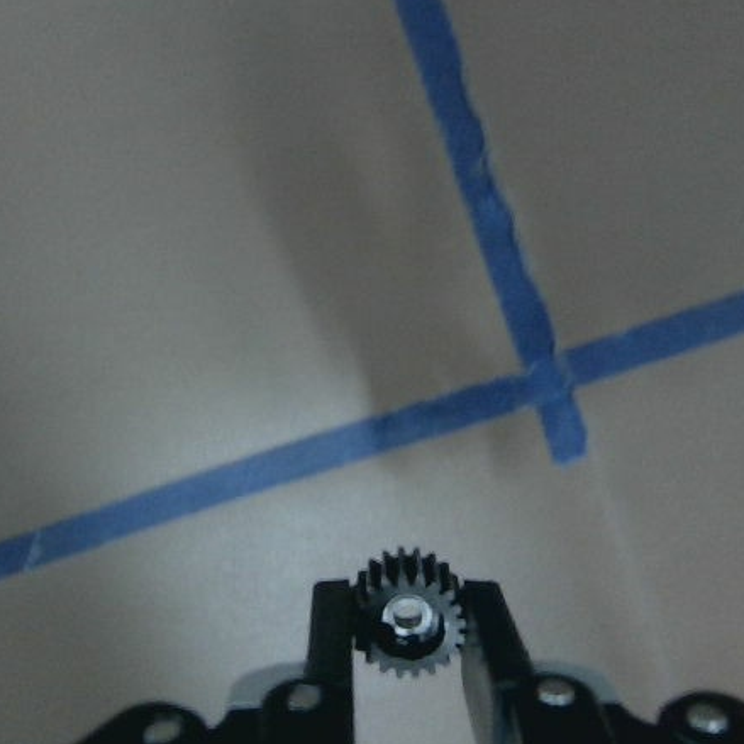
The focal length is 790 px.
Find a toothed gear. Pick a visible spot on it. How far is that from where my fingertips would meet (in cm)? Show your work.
Where the fingertips would meet: at (405, 631), depth ~ 16.0 cm
Toothed gear: at (405, 592), depth ~ 14.2 cm
Forward = object depth - fingertip depth = 14.2 - 16.0 = -1.8 cm
Right of the fingertips ~ -0.1 cm
Down from the fingertips ~ -1.4 cm
Distance = sqrt(forward**2 + right**2 + down**2) = sqrt((-1.8)**2 + (-0.1)**2 + (-1.4)**2) = 2.3 cm
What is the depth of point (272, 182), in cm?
18.3
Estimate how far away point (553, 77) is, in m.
0.17
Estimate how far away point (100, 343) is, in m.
0.20
